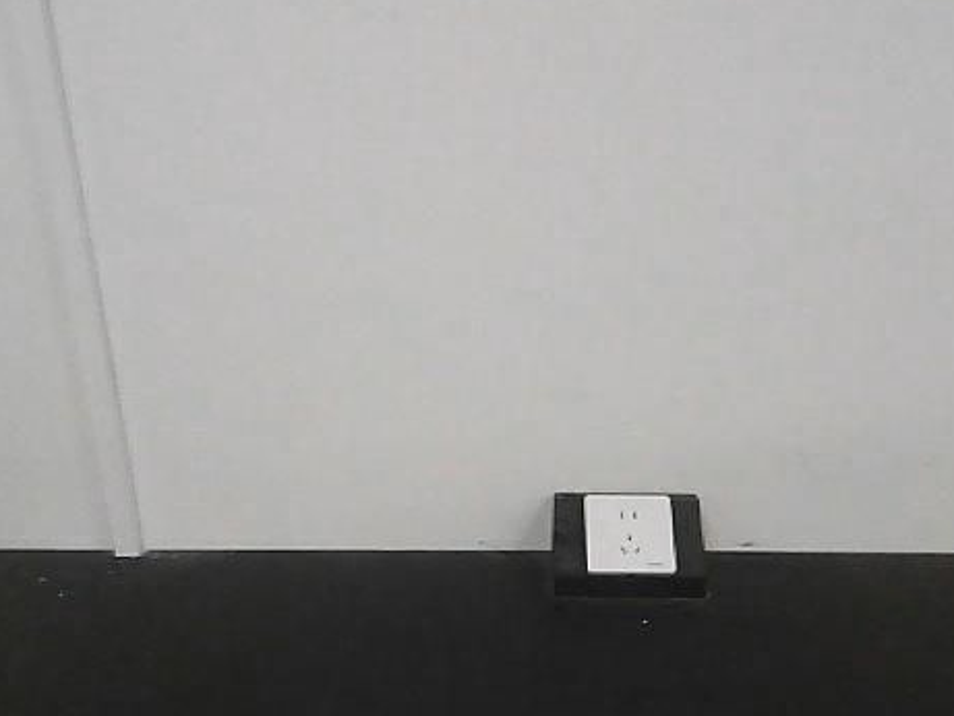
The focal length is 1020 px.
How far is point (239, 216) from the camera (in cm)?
92.1
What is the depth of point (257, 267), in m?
0.937
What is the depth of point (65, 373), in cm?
99.4
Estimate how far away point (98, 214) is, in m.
0.922
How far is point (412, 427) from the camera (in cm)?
100.8
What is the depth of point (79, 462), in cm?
103.2
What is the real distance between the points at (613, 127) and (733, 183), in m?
0.118
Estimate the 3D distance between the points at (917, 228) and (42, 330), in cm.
82.4
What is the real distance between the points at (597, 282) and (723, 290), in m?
0.118
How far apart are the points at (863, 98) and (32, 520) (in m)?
0.904
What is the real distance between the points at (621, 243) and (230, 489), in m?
0.458
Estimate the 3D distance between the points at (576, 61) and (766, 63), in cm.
16.2
